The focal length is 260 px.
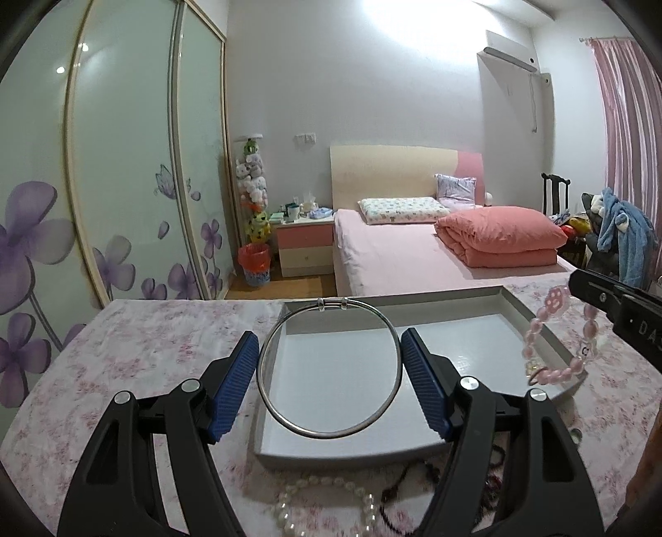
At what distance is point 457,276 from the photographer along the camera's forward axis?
3.503ft

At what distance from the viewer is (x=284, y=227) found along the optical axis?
6.301ft

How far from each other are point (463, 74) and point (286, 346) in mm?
2780

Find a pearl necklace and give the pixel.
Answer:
(327, 500)

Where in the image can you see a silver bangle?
[329, 368]

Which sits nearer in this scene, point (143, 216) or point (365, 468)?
point (365, 468)

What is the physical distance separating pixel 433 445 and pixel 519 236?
49.64 inches

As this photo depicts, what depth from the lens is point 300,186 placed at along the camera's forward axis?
211.7 centimetres

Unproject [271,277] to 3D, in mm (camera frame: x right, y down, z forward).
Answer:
(-490, 78, 2103)

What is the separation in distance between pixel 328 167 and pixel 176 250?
140.8 cm

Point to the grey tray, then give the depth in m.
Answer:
(476, 344), 0.266 m

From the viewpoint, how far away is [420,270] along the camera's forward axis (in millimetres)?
1129

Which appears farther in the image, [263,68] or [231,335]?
[263,68]

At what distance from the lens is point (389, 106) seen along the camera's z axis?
1.857 m

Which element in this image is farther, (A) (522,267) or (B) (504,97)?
(B) (504,97)

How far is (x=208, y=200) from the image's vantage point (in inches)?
63.83

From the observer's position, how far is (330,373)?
252 millimetres

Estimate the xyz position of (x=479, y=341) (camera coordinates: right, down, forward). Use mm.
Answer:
(186, 91, 270)

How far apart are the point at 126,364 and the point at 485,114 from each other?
2949 millimetres

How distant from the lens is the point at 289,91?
1.775 m
